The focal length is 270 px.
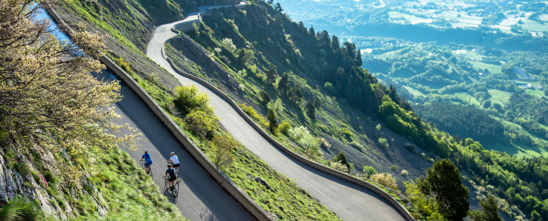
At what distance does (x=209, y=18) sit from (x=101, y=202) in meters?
71.8

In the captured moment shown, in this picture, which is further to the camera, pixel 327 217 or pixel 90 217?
pixel 327 217

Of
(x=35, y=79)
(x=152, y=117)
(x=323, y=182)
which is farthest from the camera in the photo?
(x=323, y=182)

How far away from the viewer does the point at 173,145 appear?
18.3m

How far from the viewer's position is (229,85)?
49.2 metres

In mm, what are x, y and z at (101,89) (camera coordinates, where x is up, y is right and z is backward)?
(806, -6640, -10469)

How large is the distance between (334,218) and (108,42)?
28.7 m

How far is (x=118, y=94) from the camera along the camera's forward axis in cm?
1176

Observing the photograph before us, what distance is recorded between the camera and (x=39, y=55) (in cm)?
927

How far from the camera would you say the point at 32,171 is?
321 inches

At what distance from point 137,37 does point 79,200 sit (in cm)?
4421

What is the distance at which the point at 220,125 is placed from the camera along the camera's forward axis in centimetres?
2858

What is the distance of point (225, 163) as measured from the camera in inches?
703

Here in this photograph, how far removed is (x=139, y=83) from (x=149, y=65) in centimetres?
1043

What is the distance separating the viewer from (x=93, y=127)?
989cm

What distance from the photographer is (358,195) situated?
2586 cm

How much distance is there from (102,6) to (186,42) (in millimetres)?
15606

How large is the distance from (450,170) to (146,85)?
2923 cm

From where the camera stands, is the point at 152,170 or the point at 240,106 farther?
the point at 240,106

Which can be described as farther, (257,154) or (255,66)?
(255,66)

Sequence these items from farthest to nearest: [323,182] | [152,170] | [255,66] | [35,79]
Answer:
[255,66]
[323,182]
[152,170]
[35,79]

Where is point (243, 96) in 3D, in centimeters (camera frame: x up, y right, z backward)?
(253, -545, -4850)

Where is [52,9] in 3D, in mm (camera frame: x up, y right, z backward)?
(9665, -21245, -26078)
